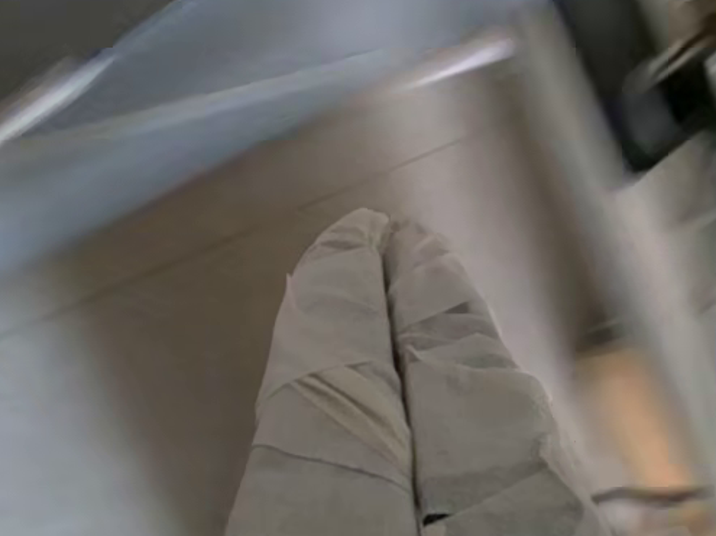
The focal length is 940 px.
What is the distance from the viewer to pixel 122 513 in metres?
1.424

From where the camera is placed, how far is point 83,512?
1375 millimetres

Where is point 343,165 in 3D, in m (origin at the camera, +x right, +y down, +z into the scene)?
(-0.043, -0.237, 2.212)

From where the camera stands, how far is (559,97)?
83.8 cm

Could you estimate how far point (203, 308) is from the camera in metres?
1.709

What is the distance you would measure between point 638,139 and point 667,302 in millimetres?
148

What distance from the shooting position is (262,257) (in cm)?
188.5

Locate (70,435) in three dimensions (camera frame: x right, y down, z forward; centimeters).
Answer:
(-43.6, 25.0, 140.1)

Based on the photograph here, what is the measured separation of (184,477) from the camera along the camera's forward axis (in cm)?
154.7

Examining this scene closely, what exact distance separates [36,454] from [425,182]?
1.337 m

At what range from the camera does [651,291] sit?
2.831 feet

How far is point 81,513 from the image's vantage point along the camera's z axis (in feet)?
4.492

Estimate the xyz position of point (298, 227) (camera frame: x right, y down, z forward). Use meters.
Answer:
(-0.132, -0.085, 1.991)

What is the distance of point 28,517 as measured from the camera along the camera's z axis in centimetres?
130.3
